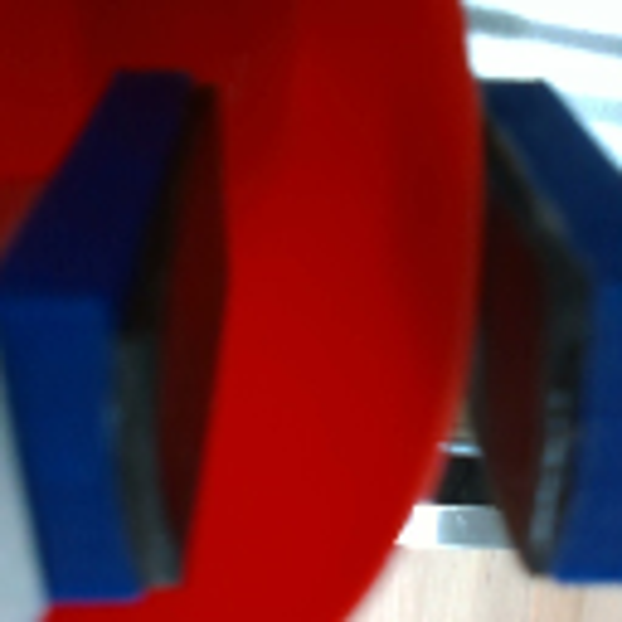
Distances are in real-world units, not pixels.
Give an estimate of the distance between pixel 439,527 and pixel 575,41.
Straight-line distance, pixel 439,527 to pixel 575,41: 7.4 inches.
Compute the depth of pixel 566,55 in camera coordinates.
The range from the camera to pixel 566,55 is 9.2 inches.
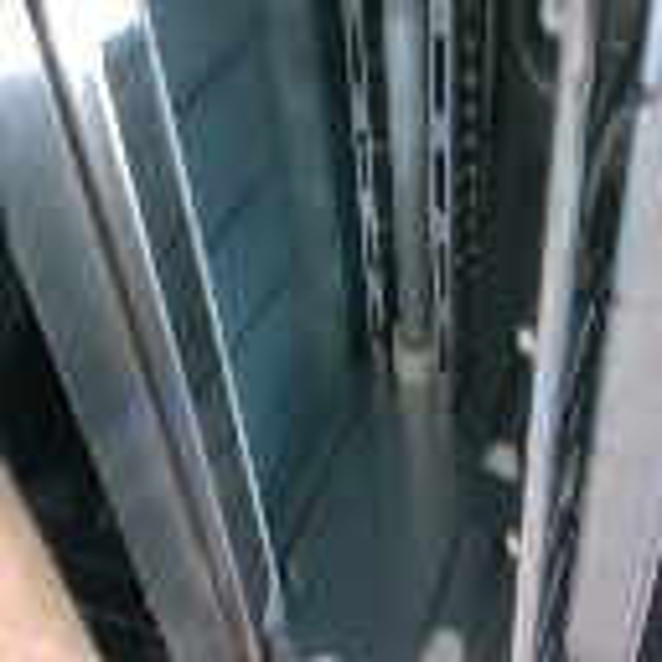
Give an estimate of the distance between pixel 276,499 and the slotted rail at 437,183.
Straight-line distance, pixel 276,499 to the slotted rail at 437,183: 3.3 inches.
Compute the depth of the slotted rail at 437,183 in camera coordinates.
The range from the camera to the slotted rail at 437,183 is 7.2 inches.
